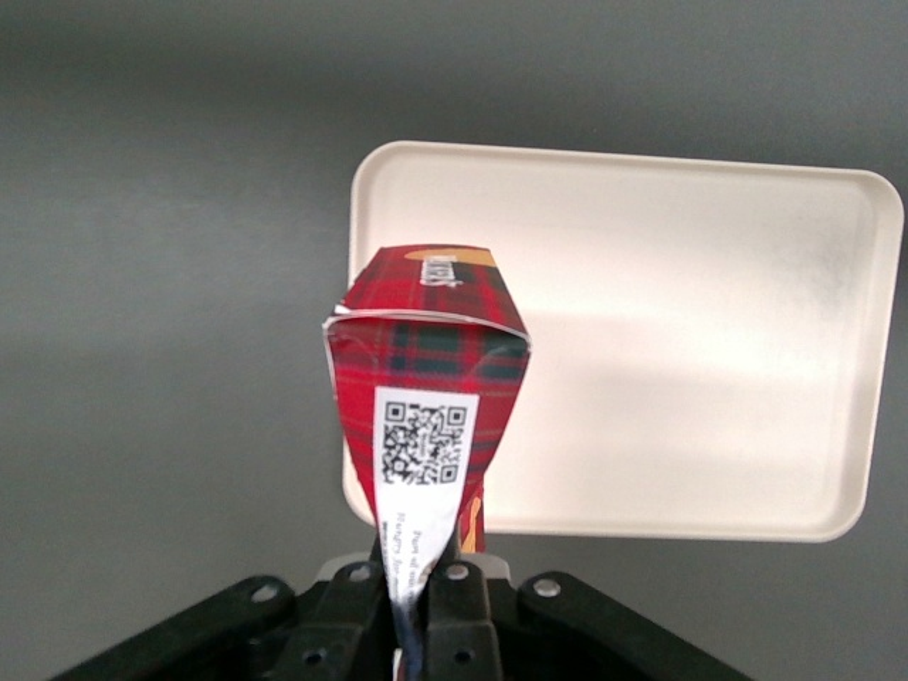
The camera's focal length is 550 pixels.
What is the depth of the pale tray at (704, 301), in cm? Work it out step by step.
Physical size ≈ 26.7 cm
Opposite edges: (607, 534), (630, 157)
Size in pixels = sqrt((630 - 607)^2 + (534 - 157)^2) = 378 px
Distance = focal length * physical size / size in pixels = 550 * 26.7 / 378 = 38.8 cm
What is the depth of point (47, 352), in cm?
37.9
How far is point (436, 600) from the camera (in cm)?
10.6
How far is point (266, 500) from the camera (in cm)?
39.5
